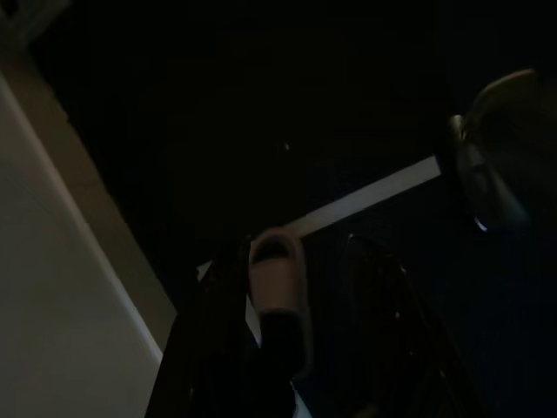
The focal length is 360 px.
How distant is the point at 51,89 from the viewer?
1.943 feet

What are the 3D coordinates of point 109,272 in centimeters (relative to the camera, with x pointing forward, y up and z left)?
(51.5, -9.2, 25.0)

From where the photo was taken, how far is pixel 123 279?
529 millimetres

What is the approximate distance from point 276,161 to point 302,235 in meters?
0.123

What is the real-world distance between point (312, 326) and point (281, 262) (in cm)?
11.8

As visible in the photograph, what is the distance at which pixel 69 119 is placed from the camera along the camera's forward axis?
0.605m

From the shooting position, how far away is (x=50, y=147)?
0.525 m

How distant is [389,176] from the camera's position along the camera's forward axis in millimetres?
505

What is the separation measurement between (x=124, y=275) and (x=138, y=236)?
8.6 centimetres

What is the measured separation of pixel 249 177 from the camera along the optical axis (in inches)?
22.33

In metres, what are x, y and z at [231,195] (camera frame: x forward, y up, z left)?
(0.577, 0.023, 0.080)

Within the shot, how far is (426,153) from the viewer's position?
18.70 inches

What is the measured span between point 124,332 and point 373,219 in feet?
1.281

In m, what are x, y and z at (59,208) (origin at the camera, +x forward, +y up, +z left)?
(0.495, 0.002, 0.311)

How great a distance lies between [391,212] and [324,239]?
10.7 centimetres

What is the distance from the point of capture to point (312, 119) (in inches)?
20.78

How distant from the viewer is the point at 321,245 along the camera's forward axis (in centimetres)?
54.4

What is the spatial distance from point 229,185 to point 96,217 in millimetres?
210
